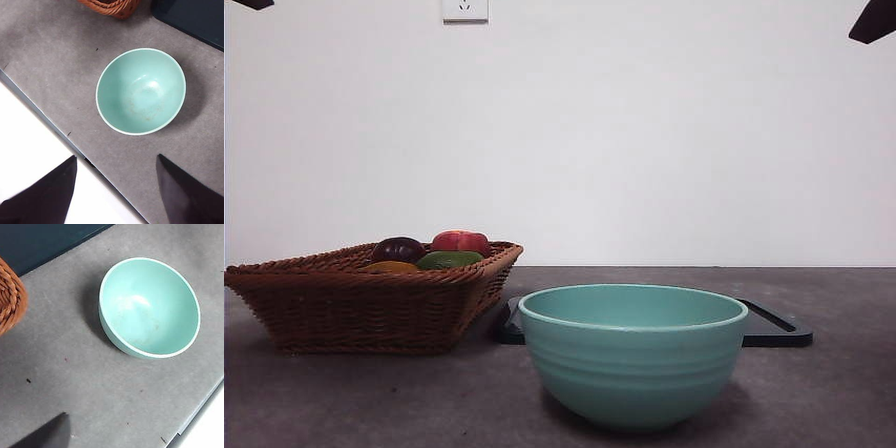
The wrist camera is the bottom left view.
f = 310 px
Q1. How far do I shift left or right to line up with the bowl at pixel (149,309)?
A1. Roughly 0.006 m left.

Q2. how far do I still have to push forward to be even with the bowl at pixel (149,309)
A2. 0.288 m forward.

